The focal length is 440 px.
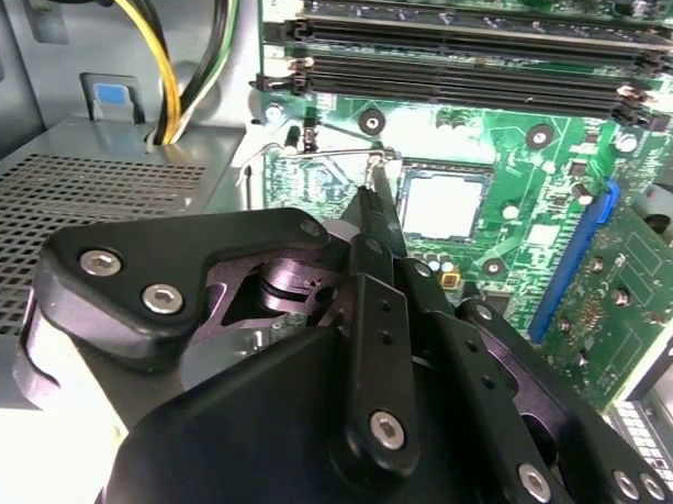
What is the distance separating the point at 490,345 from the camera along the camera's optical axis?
0.113 m

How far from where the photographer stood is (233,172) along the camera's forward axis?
0.630 feet

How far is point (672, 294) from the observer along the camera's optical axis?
159 mm

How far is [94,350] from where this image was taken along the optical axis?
6.9 cm

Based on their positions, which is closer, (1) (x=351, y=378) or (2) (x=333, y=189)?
(1) (x=351, y=378)

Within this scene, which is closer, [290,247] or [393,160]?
[290,247]

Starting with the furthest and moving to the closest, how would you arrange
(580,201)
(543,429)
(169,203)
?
(580,201) → (169,203) → (543,429)

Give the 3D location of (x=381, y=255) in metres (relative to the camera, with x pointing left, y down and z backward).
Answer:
(-0.013, 0.001, -0.125)

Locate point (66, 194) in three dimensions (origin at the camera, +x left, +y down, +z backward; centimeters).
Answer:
(9.5, -2.0, -15.1)

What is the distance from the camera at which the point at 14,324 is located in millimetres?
105

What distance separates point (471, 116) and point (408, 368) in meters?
0.143

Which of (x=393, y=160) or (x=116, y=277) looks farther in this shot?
(x=393, y=160)

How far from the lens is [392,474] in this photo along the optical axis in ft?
0.198

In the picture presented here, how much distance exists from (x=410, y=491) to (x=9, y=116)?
0.223 m

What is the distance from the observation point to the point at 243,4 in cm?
17.1

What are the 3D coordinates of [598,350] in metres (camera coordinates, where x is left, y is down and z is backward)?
(-0.121, 0.045, -0.198)

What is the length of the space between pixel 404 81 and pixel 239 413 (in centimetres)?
15.2

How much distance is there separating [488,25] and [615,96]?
7.1cm

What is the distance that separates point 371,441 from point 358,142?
0.514 feet

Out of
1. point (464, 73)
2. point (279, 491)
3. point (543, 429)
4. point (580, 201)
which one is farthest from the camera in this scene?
point (580, 201)

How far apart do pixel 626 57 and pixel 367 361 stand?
0.546 ft

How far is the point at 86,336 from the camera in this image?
0.226ft

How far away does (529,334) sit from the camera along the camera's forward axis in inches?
10.36
